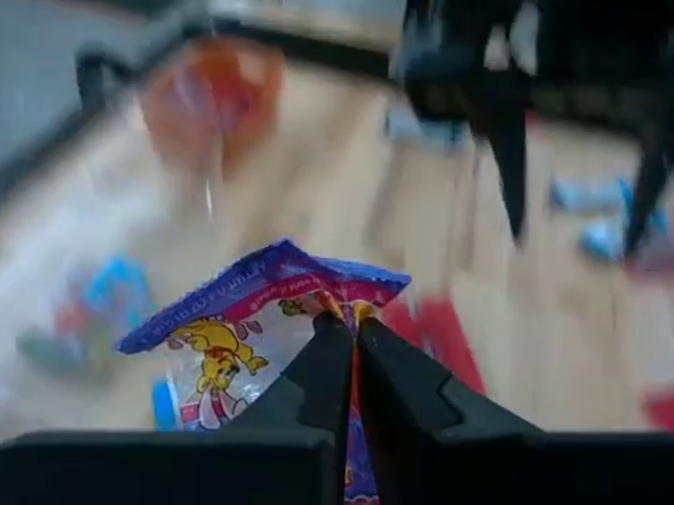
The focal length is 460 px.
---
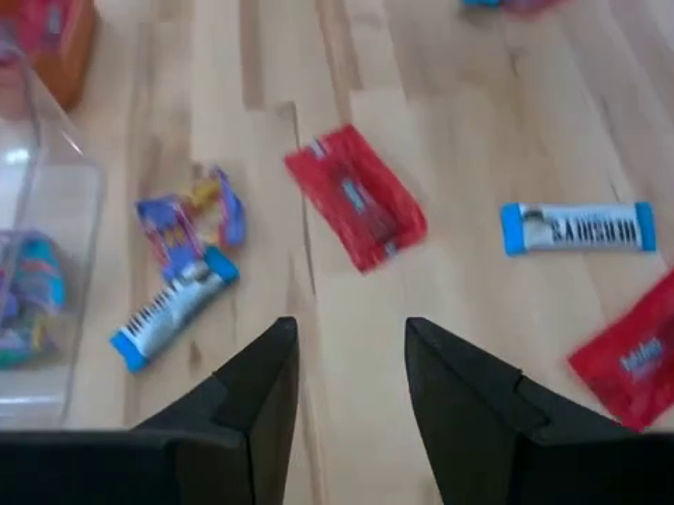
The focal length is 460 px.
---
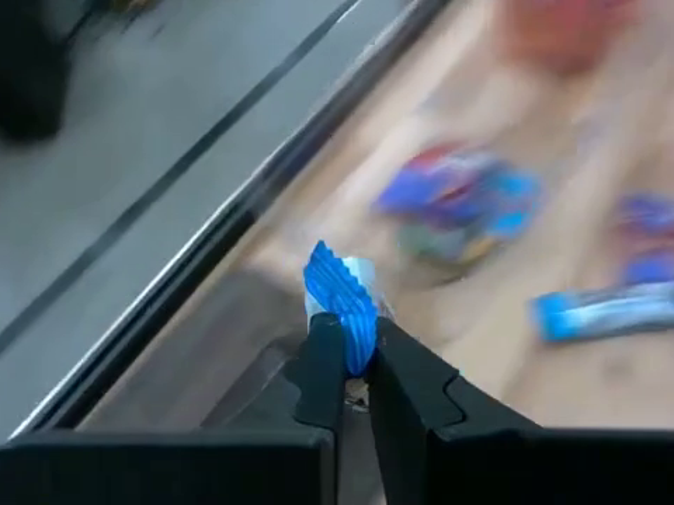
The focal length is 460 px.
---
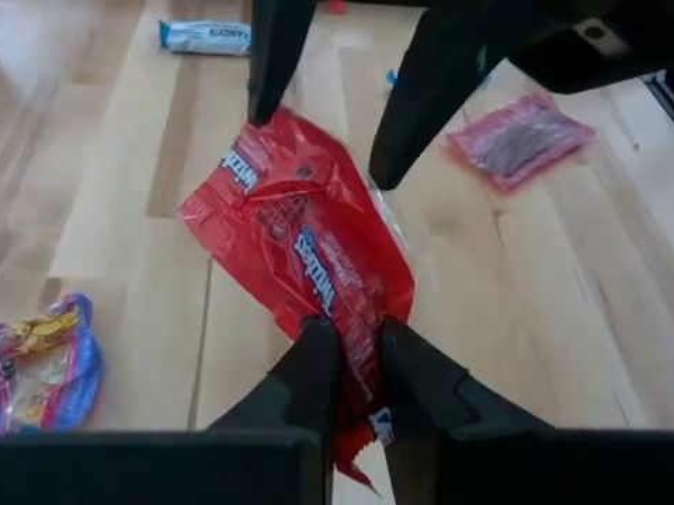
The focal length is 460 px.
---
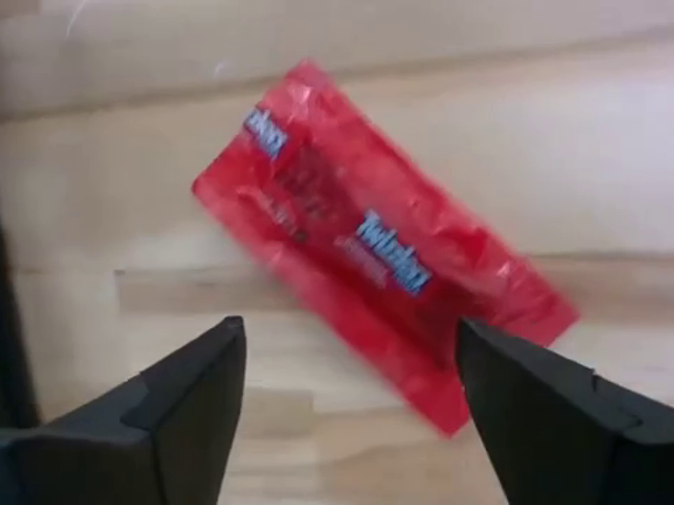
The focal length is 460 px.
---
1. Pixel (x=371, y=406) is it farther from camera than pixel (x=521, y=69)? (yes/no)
Yes.
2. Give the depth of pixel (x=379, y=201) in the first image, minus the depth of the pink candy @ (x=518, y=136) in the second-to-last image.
0.103 m.
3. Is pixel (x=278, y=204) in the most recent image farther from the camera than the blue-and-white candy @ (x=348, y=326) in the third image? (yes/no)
Yes.
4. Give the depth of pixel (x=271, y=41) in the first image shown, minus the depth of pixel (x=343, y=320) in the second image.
0.322 m.
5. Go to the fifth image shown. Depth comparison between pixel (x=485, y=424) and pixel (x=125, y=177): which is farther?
Pixel (x=125, y=177).
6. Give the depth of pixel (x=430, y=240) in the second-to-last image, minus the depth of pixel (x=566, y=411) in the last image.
0.214 m.
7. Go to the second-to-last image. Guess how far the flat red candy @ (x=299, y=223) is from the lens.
Around 0.116 m.
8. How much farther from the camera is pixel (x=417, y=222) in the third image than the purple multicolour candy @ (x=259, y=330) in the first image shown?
0.216 m.
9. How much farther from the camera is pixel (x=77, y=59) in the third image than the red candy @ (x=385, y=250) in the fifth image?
2.229 m.
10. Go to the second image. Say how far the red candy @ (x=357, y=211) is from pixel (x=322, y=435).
Around 0.149 m.
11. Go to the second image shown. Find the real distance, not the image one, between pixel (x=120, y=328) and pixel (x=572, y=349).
Around 0.288 m.
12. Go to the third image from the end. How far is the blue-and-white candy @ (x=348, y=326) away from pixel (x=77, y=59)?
Around 2.861 m.
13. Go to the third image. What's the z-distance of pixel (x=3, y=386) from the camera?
Around 1.343 m.
